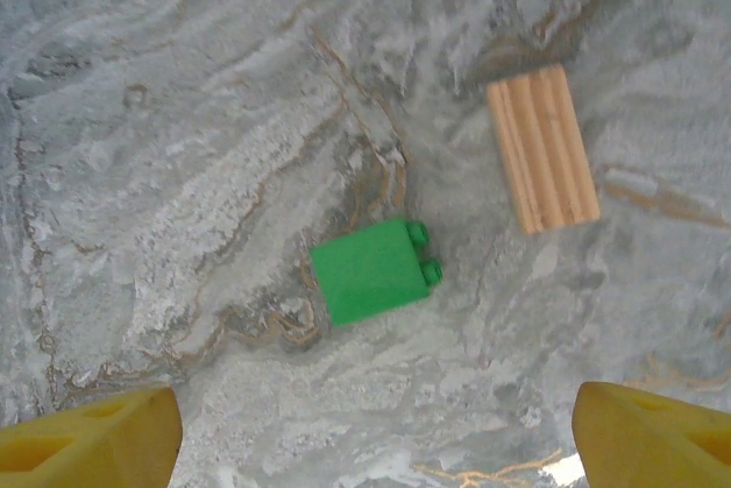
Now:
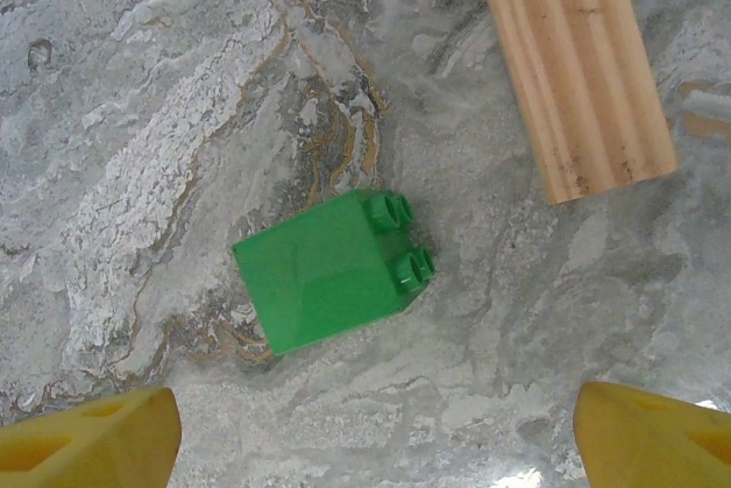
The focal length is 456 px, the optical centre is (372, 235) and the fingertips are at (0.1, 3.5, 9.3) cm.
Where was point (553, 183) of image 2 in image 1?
[526, 220]
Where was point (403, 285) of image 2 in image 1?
[429, 282]
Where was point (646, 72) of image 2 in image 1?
[583, 156]
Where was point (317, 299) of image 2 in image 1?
[369, 291]
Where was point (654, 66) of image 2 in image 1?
[588, 152]
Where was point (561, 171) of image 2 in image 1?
[531, 213]
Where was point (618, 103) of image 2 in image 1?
[566, 173]
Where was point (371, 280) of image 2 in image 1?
[410, 278]
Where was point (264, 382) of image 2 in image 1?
[303, 359]
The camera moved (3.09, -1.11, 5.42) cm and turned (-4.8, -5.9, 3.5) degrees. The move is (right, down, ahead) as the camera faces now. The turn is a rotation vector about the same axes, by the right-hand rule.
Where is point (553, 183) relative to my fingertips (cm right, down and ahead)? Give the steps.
Same point in image 1: (526, 220)
Lens distortion: small
Without the rotation = (526, 220) rotated by (4.8, 5.9, -3.5) degrees = (579, 169)
Parallax in x = 579 - 553 = 26 px
Pixels from centre = 579 - 372 = 207 px
Depth = (focal length × move right - pixels from centre × move ahead) / parallax = (456 × 3.09 - 207 × 5.42) / 26 = (1409.04 - 1121.94) / 26 = 287.1 / 26 = 11.0 cm
Right of the camera = (x - centre x) × depth / focal length = (553 - 372) × 11.0 / 456 = 4.4 cm
Down from the camera = (y - centre y) × depth / focal length = (183 - 235) × 11.0 / 456 = -1.3 cm
From the fingertips = (right, down, depth) - fingertips = (4.4, -1.3, 11.0) - (0.1, 3.5, 9.3) = (4.3, -4.8, 1.7) cm
Between the fingers? no
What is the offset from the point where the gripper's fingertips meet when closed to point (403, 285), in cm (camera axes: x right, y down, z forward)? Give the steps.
Same point in image 1: (429, 282)
Lens distortion: small
Without the rotation = (429, 282) rotated by (4.8, 5.9, -3.5) degrees = (479, 239)
Parallax in x = 479 - 403 = 76 px
Pixels from centre = 479 - 372 = 107 px
Depth = (focal length × move right - pixels from centre × move ahead) / parallax = (456 × 3.09 - 107 × 5.42) / 76 = (1409.04 - 579.94) / 76 = 829.1 / 76 = 10.9 cm
Right of the camera = (x - centre x) × depth / focal length = (403 - 372) × 10.9 / 456 = 0.7 cm
Down from the camera = (y - centre y) × depth / focal length = (285 - 235) × 10.9 / 456 = 1.2 cm
From the fingertips = (right, down, depth) - fingertips = (0.7, 1.2, 10.9) - (0.1, 3.5, 9.3) = (0.6, -2.3, 1.6) cm
Between the fingers? no
